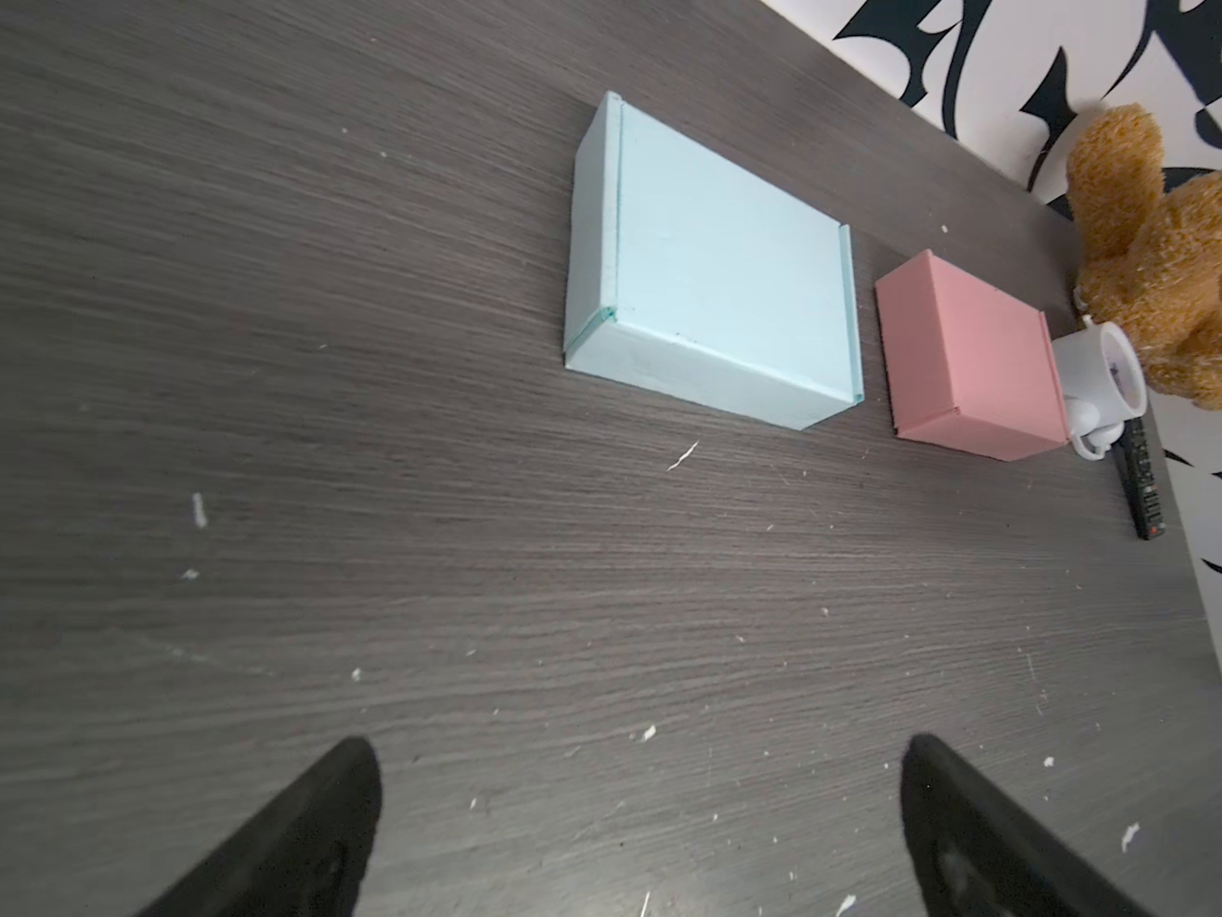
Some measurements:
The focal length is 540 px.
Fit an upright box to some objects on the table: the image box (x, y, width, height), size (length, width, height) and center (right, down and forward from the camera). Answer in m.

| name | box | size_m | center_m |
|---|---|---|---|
| light blue box | [564, 92, 300, 337] | [0.151, 0.107, 0.046] | [0.050, -0.079, 0.274] |

